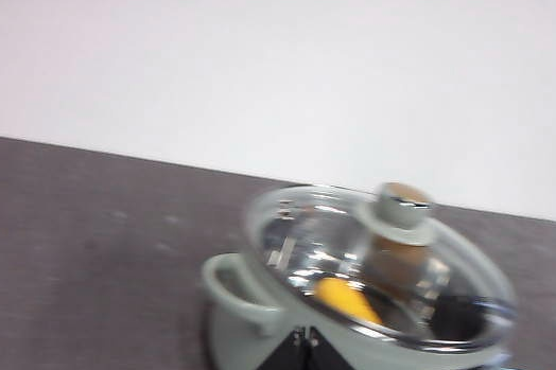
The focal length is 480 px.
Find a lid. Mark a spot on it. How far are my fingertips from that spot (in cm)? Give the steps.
Where the fingertips would meet: pixel (304, 342), depth ≈ 13.3 cm
Lid: pixel (399, 295), depth ≈ 47.9 cm
Ahead = object depth - fingertip depth = 47.9 - 13.3 = 34.6 cm
Right of the fingertips ≈ 9.4 cm
Down from the fingertips ≈ 2.3 cm
Distance = √(ahead² + right² + down²) = √(34.6² + 9.4² + 2.3²) = 35.9 cm
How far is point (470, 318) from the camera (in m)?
0.434
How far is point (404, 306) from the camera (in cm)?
48.5
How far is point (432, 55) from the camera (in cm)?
83.9
